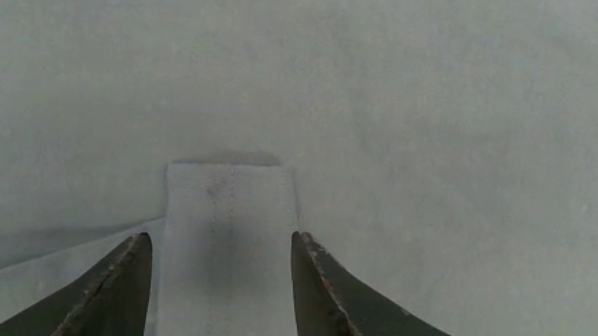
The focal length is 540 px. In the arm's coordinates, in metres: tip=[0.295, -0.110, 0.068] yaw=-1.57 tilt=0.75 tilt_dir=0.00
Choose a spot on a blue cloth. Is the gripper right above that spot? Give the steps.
Blue cloth: at (354, 22)
Going straight down, the gripper lands at: (228, 200)
Error right in the picture: about 0.047 m
Error up in the picture: about 0.067 m
Picture right, in the arm's axes = (cos(yaw), sin(yaw)) = (cos(-1.57), sin(-1.57)) = (0.001, -1.000)
Picture up, in the arm's axes = (-sin(yaw), cos(yaw)) = (1.000, 0.001)
Move = error right * picture right + error up * picture up = 0.047 * (0.001, -1.000) + 0.067 * (1.000, 0.001) = (0.067, -0.047) m
Target = tip + move = (0.295, -0.110) + (0.067, -0.047) = (0.362, -0.157) m
Length of the move = sqrt(0.067^2 + (-0.047)^2) = 0.082 m
Lined up (within 0.02 m)? 0.082 >= 0.02, so no
